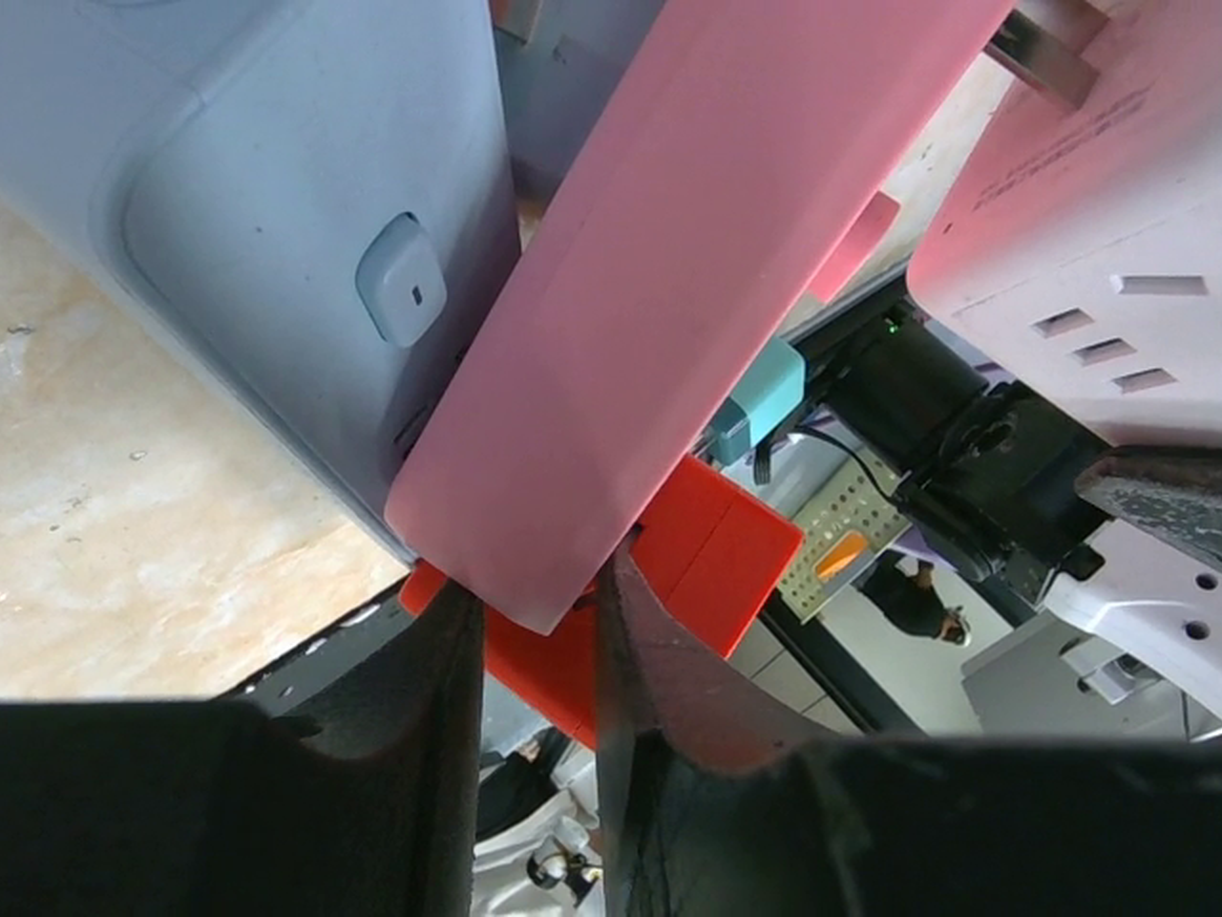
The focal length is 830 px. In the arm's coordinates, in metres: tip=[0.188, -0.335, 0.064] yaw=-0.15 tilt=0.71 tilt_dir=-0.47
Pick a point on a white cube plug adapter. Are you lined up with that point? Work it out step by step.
White cube plug adapter: at (1131, 249)
Spot straight below the gripper: (363, 358)
Error right in the picture ≈ 0.051 m
Error up in the picture ≈ 0.077 m
Picture right, in the arm's axes = (cos(yaw), sin(yaw)) = (cos(-0.15), sin(-0.15)) = (0.989, -0.149)
Picture up, in the arm's axes = (-sin(yaw), cos(yaw)) = (0.149, 0.989)
Move = error right * picture right + error up * picture up = 0.051 * (0.989, -0.149) + 0.077 * (0.149, 0.989) = (0.062, 0.069) m
Goal = tip + move = (0.188, -0.335) + (0.062, 0.069) = (0.250, -0.266) m
Distance to move = sqrt(0.062^2 + 0.069^2) = 0.093 m
Lined up (within 0.02 m)? 0.093 >= 0.02, so no
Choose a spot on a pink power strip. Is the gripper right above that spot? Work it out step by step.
Pink power strip: at (711, 268)
Spot straight below the gripper: (363, 358)
Error right in the picture ≈ 0.020 m
Error up in the picture ≈ 0.071 m
Picture right, in the arm's axes = (cos(yaw), sin(yaw)) = (cos(-0.15), sin(-0.15)) = (0.989, -0.149)
Picture up, in the arm's axes = (-sin(yaw), cos(yaw)) = (0.149, 0.989)
Move = error right * picture right + error up * picture up = 0.020 * (0.989, -0.149) + 0.071 * (0.149, 0.989) = (0.030, 0.067) m
Goal = tip + move = (0.188, -0.335) + (0.030, 0.067) = (0.218, -0.268) m
Distance to move = sqrt(0.030^2 + 0.067^2) = 0.073 m
Lined up (within 0.02 m)? 0.073 >= 0.02, so no
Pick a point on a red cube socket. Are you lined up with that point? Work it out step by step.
Red cube socket: at (695, 570)
Spot straight below the gripper: (363, 358)
Error right in the picture ≈ 0.024 m
Error up in the picture ≈ -0.005 m
Picture right, in the arm's axes = (cos(yaw), sin(yaw)) = (cos(-0.15), sin(-0.15)) = (0.989, -0.149)
Picture up, in the arm's axes = (-sin(yaw), cos(yaw)) = (0.149, 0.989)
Move = error right * picture right + error up * picture up = 0.024 * (0.989, -0.149) + (-0.005) * (0.149, 0.989) = (0.023, -0.009) m
Goal = tip + move = (0.188, -0.335) + (0.023, -0.009) = (0.211, -0.344) m
Distance to move = sqrt(0.023^2 + (-0.009)^2) = 0.025 m
Lined up (within 0.02 m)? 0.025 >= 0.02, so no
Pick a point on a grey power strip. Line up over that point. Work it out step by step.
Grey power strip: at (272, 230)
Spot straight below the gripper: (363, 358)
Error right in the picture ≈ -0.019 m
Error up in the picture ≈ 0.084 m
Picture right, in the arm's axes = (cos(yaw), sin(yaw)) = (cos(-0.15), sin(-0.15)) = (0.989, -0.149)
Picture up, in the arm's axes = (-sin(yaw), cos(yaw)) = (0.149, 0.989)
Move = error right * picture right + error up * picture up = -0.019 * (0.989, -0.149) + 0.084 * (0.149, 0.989) = (-0.006, 0.086) m
Goal = tip + move = (0.188, -0.335) + (-0.006, 0.086) = (0.182, -0.249) m
Distance to move = sqrt((-0.006)^2 + 0.086^2) = 0.086 m
Already lined up (within 0.02 m)? 0.086 >= 0.02, so no
